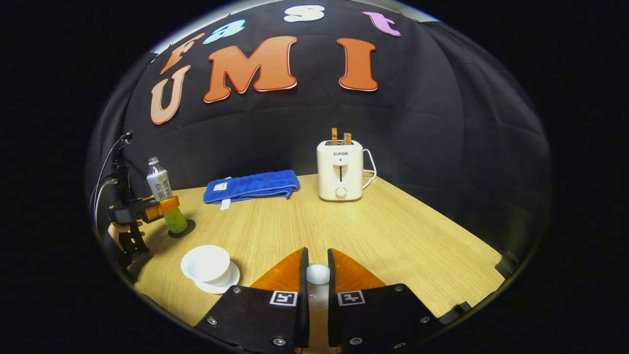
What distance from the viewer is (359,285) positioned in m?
0.076

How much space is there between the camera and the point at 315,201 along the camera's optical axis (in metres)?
0.474

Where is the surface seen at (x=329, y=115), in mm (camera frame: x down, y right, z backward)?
(-303, 57, -595)

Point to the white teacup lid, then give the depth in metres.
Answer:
(318, 274), 0.097 metres

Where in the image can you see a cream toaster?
[339, 169]

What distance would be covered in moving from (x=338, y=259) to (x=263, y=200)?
1.433 ft

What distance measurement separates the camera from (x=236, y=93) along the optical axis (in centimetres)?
47.6

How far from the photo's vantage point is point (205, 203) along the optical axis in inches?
19.13

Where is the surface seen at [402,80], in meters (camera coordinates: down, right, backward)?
(-0.567, 0.435, -0.544)

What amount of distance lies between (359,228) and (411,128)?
24.79 inches

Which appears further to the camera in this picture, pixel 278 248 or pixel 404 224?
pixel 404 224

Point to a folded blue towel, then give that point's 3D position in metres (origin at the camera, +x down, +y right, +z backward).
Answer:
(251, 185), at (0.019, -0.241, -0.558)

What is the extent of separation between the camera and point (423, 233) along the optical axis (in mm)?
258

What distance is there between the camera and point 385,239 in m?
0.270

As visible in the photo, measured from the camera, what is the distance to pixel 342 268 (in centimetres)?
10.0

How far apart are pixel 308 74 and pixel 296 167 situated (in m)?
0.456

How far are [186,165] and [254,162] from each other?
35.7cm

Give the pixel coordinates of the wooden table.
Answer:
(393, 235)

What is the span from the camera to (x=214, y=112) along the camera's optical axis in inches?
19.41

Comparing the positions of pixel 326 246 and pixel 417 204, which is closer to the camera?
pixel 326 246

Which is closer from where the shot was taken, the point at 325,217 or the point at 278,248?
the point at 278,248

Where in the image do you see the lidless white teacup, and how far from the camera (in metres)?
[206,262], 0.158 metres
